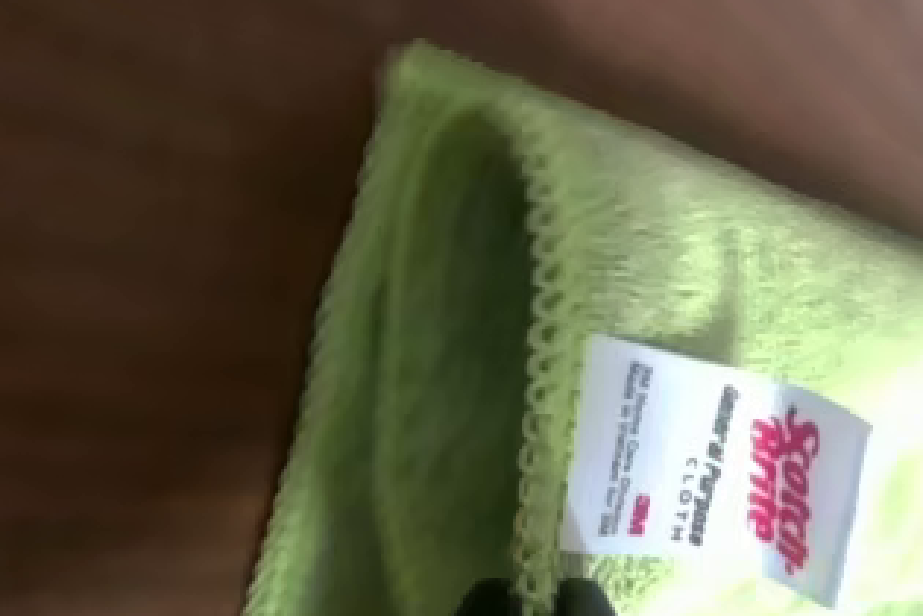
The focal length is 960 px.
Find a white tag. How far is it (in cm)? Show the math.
Position in the image: (719, 456)
Opposite edges: (695, 557), (735, 370)
Apparent span = √((735 - 695)² + (557 - 370)²) = 191 px
Physical span ≈ 2.8 cm
Depth = focal length × physical span / apparent span = 960 × 2.8 / 191 = 14.1 cm
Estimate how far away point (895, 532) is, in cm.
21.0
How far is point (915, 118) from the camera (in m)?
0.212
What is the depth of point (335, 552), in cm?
11.0
